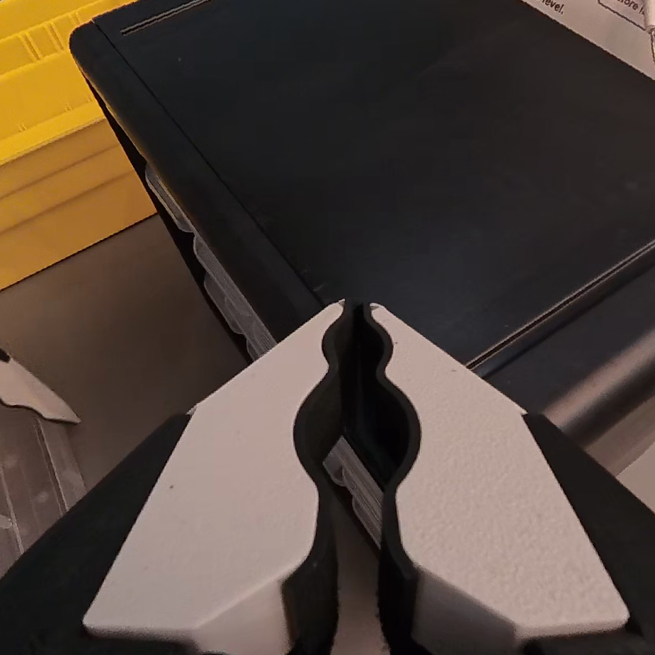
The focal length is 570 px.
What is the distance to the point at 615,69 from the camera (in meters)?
0.20

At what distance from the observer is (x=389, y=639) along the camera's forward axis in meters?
0.28

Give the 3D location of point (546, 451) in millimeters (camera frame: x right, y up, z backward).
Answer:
(34, -19, -85)

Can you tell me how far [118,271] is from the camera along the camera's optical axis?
47.2 centimetres

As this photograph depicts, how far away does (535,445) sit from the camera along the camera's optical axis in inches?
3.41

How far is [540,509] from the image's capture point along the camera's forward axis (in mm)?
75

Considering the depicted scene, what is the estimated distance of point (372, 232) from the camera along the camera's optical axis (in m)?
0.17

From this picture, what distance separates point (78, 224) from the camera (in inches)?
18.42

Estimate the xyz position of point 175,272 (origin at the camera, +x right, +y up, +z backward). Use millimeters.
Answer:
(-118, 41, -463)

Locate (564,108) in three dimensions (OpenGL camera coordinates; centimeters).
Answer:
(8.2, 7.4, -19.4)

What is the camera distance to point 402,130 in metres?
0.20

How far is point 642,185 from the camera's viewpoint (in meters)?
0.17
